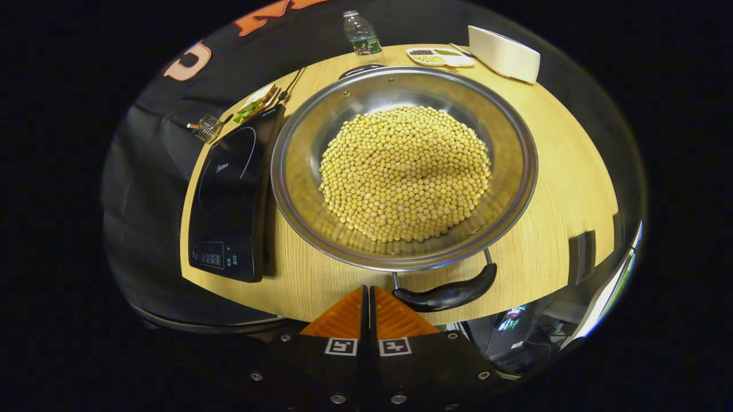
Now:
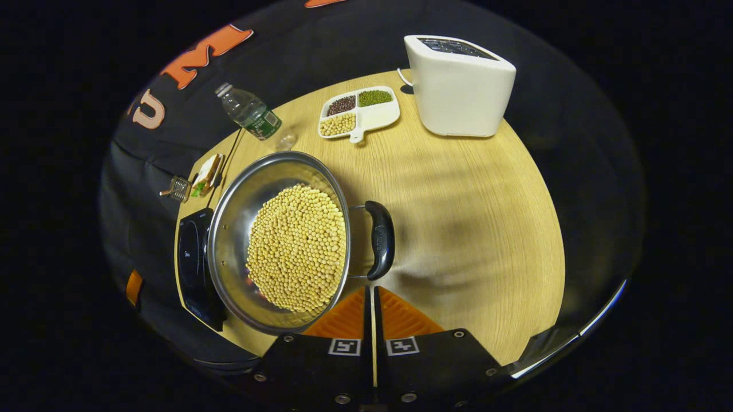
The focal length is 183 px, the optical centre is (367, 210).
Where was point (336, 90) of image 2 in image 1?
[406, 47]
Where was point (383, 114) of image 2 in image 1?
[463, 60]
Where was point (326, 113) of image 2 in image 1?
[413, 54]
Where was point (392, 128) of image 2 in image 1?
[472, 69]
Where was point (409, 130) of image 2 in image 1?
[483, 72]
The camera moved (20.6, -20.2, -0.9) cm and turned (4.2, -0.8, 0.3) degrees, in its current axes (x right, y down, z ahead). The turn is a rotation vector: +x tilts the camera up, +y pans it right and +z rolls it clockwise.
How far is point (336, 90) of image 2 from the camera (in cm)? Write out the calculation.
In image 1: (406, 47)
Lens distortion: too large to triangulate
Depth by eye ~ 39.5 cm
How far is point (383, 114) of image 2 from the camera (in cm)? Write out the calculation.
In image 1: (463, 60)
Lens distortion: too large to triangulate
Depth by eye ~ 28.2 cm
